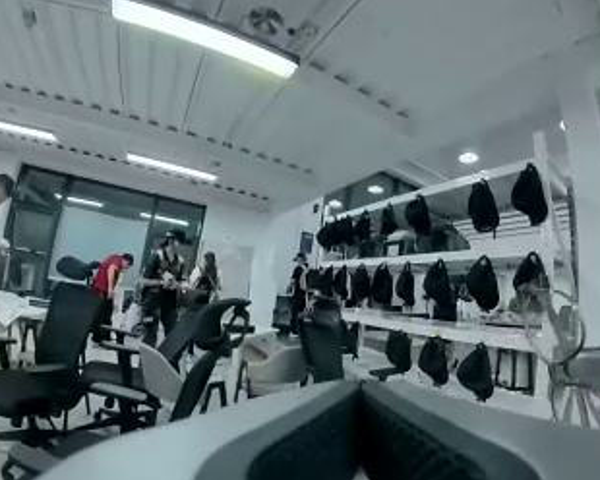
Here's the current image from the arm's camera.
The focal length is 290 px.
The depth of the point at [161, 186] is 4.7 metres.
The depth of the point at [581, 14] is 1.0 metres.
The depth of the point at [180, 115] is 3.1 metres.
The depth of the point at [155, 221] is 4.6 metres.
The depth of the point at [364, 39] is 1.8 metres.
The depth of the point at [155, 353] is 1.4 metres.
